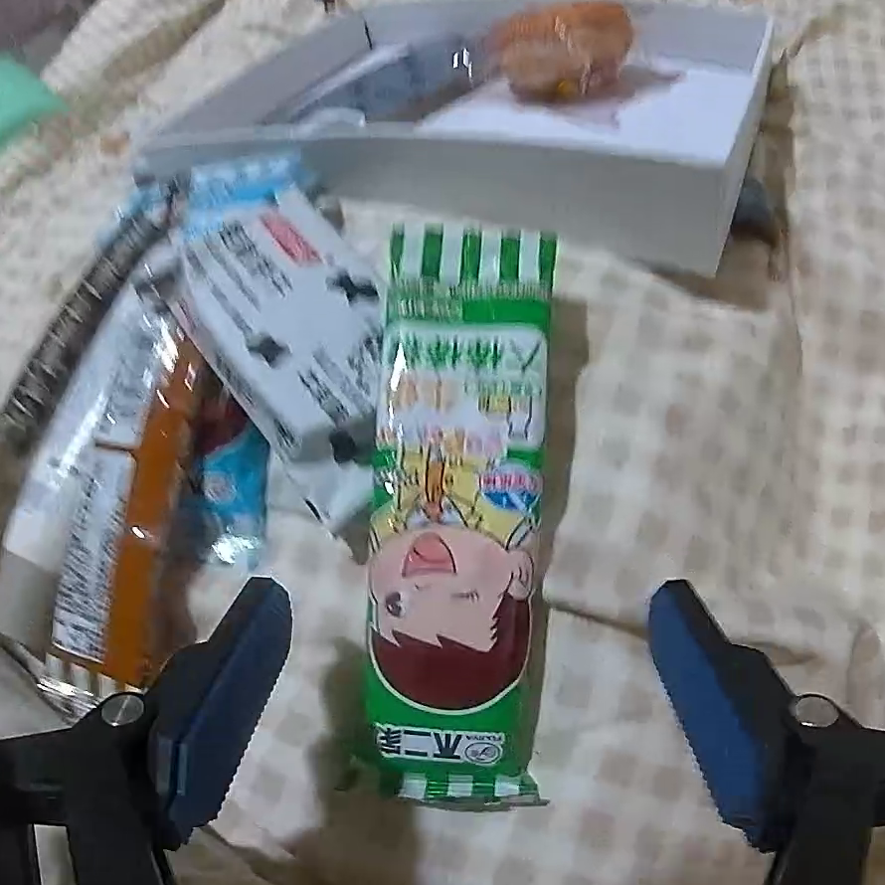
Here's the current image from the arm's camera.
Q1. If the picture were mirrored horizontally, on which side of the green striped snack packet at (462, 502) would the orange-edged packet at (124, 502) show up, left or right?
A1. right

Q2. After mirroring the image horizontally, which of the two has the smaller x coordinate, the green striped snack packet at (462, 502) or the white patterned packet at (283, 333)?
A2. the green striped snack packet

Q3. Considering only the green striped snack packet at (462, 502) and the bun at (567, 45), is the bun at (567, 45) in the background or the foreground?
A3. the background

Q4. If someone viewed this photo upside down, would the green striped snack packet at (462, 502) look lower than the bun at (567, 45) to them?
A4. no

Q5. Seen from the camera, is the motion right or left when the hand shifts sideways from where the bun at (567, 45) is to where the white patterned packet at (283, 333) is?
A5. left

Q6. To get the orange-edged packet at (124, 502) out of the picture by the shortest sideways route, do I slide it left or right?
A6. left

